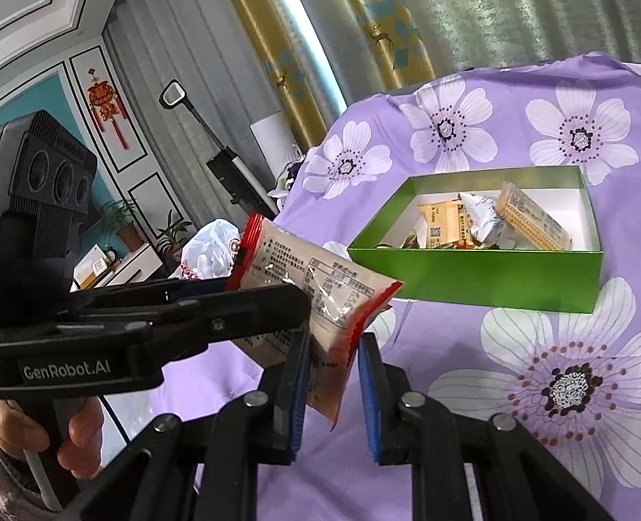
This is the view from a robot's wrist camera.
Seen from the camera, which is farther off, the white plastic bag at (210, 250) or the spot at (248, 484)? The white plastic bag at (210, 250)
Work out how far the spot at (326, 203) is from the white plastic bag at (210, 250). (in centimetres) 45.2 centimetres
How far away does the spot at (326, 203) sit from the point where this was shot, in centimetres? 67.2 centimetres
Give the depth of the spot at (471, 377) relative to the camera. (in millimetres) 212 millimetres
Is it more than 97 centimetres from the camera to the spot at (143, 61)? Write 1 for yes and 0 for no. 1
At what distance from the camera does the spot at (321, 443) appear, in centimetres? 21.8 centimetres
